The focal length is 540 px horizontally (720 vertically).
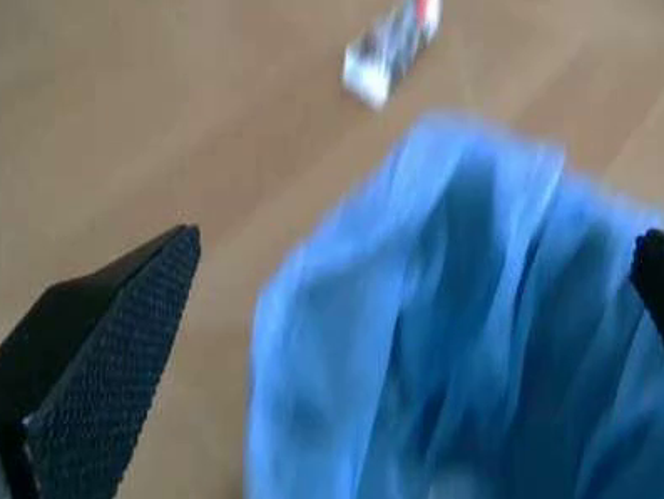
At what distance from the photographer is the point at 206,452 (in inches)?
19.99

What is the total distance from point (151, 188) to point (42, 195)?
131 millimetres

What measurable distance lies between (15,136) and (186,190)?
0.255m

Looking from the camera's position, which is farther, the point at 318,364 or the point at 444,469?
the point at 444,469

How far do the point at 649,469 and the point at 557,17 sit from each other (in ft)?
2.359

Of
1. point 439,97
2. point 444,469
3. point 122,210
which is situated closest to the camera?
point 444,469

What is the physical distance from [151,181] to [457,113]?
41.3 cm

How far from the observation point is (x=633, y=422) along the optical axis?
11.79 inches

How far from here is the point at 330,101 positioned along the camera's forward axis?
764 mm

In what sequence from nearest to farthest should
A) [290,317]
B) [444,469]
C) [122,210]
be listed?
[290,317] → [444,469] → [122,210]

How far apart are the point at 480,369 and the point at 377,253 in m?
0.113

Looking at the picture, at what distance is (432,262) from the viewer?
0.339 m

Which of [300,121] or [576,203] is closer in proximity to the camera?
[576,203]

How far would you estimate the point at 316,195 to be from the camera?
2.197ft

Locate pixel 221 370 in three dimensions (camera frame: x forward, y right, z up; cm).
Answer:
(55.1, -10.9, -9.0)

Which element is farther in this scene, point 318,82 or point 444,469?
point 318,82

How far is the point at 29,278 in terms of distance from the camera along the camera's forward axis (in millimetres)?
618

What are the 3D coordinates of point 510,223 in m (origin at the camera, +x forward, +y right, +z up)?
(0.301, 0.102, 0.011)

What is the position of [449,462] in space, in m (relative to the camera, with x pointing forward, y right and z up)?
(0.438, 0.097, -0.131)

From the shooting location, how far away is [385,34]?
79.4 cm

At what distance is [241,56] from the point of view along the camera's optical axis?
828 mm

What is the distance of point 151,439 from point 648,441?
418mm

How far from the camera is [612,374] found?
315 millimetres
